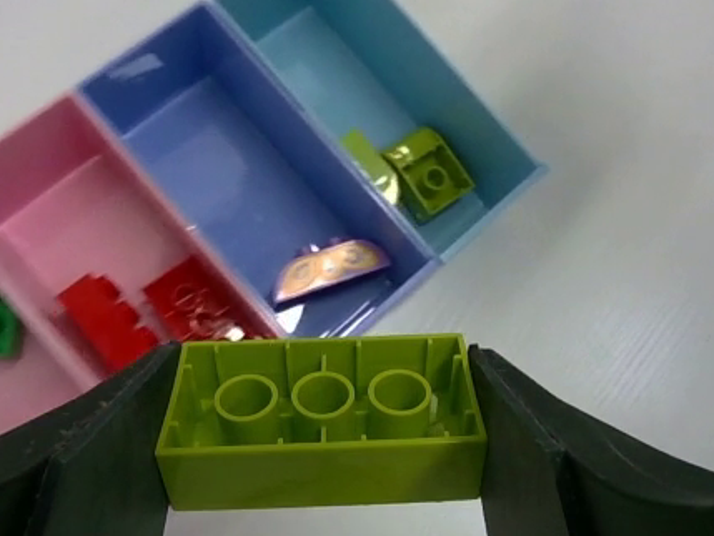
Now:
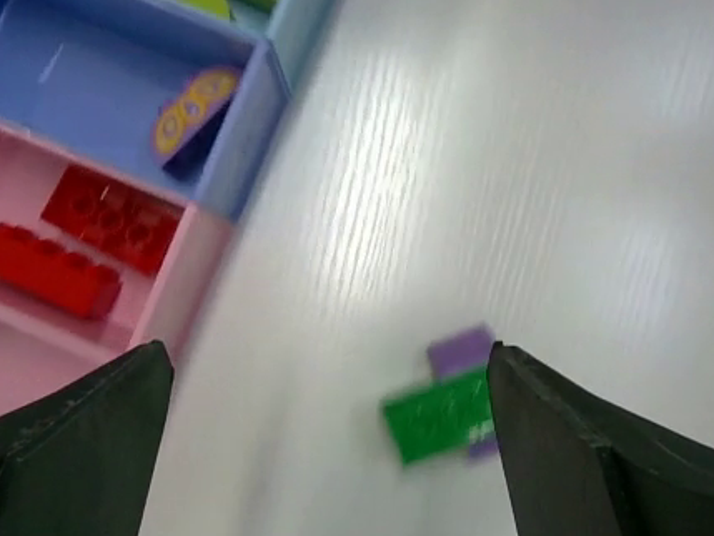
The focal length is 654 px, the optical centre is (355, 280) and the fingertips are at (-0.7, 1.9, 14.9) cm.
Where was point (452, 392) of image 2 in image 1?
out of view
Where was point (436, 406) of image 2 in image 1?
out of view
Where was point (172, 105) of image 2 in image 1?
[312, 255]
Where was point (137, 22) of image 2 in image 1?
[304, 155]
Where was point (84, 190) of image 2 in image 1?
[195, 283]
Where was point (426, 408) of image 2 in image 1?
out of view
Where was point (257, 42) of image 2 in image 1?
[430, 257]
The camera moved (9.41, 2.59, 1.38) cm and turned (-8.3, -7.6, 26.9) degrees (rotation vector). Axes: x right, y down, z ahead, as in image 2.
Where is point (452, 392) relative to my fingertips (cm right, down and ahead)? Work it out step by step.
Same point in image 1: out of view, so can't triangulate
Depth ≈ 30.6 cm
Right of the camera = (x − centre x) × depth ÷ focal length = (452 − 355) × 30.6 ÷ 654 = 4.5 cm
Down from the camera = (y − centre y) × depth ÷ focal length = (392 − 280) × 30.6 ÷ 654 = 5.2 cm
Offset = (right, down, depth) − fingertips = (4.5, 5.2, 30.6) − (-0.7, 1.9, 14.9) = (5.2, 3.3, 15.7) cm
Between the fingers? no
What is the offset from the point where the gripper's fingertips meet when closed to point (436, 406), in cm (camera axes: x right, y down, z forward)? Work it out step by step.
Same point in image 1: out of view, so can't triangulate
Depth ≈ 30.6 cm
Right of the camera = (x − centre x) × depth ÷ focal length = (436 − 355) × 30.6 ÷ 654 = 3.8 cm
Down from the camera = (y − centre y) × depth ÷ focal length = (406 − 280) × 30.6 ÷ 654 = 5.9 cm
Offset = (right, down, depth) − fingertips = (3.8, 5.9, 30.6) − (-0.7, 1.9, 14.9) = (4.5, 4.0, 15.7) cm
Between the fingers? no
